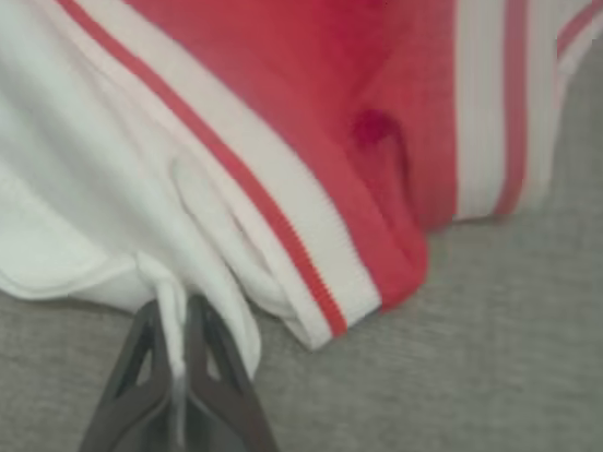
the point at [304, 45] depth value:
11.5 cm
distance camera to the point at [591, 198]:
13.2 cm
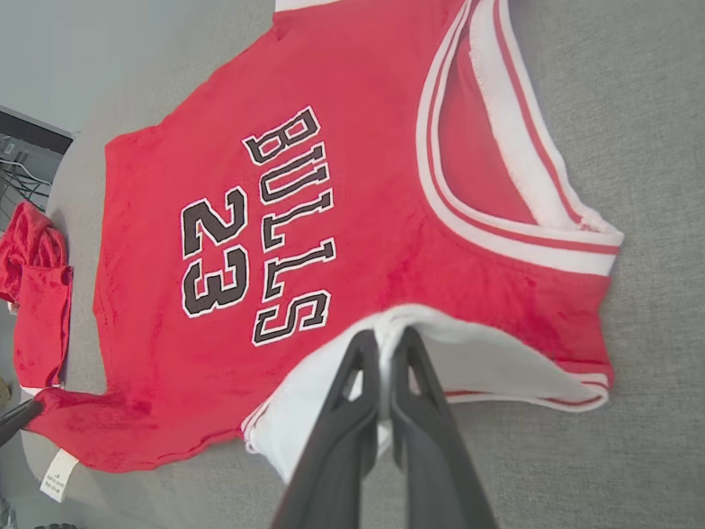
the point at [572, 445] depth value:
17.1 cm
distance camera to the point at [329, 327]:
24.7 cm
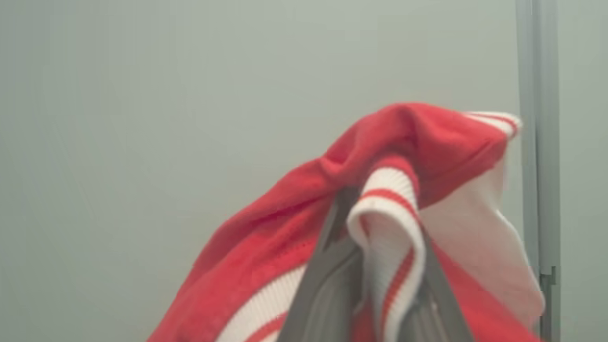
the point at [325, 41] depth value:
56.1 cm
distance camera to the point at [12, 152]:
57.8 cm
